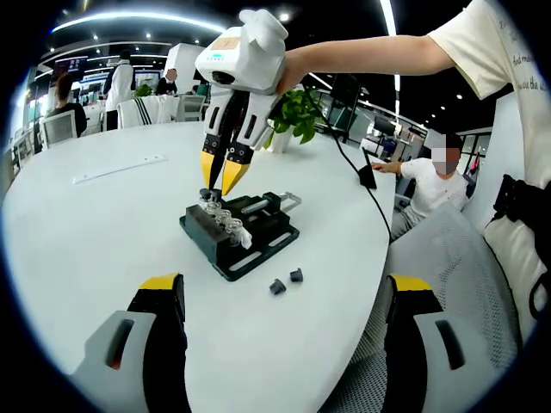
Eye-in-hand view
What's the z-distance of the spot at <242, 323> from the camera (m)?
approximately 0.154 m
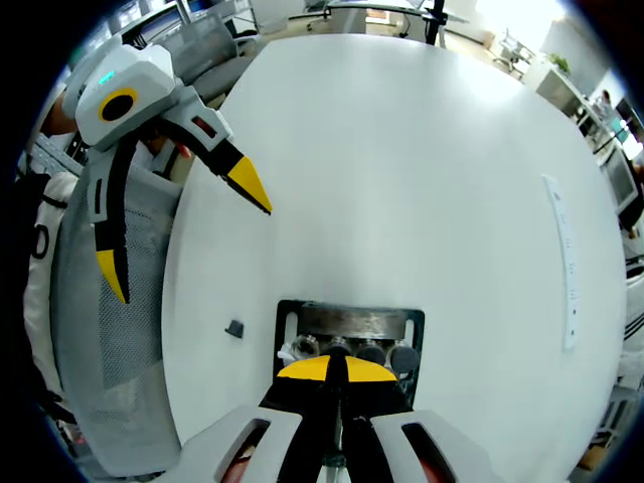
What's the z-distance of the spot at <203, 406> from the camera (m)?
approximately 0.176 m
